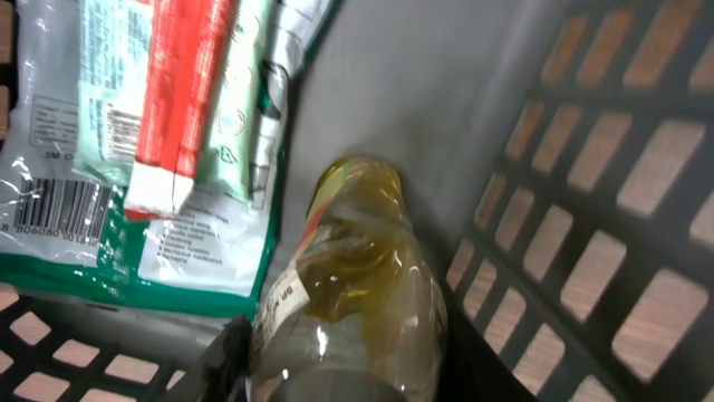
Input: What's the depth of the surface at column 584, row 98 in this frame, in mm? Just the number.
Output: 136
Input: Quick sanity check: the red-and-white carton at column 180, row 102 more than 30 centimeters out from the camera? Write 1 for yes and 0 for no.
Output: 0
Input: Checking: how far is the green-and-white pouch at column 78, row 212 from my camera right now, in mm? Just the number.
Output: 173
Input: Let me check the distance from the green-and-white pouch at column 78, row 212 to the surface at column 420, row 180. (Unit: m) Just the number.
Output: 0.170
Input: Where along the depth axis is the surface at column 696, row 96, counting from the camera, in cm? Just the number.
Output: 9.7
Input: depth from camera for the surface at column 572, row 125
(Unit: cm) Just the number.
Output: 13.7
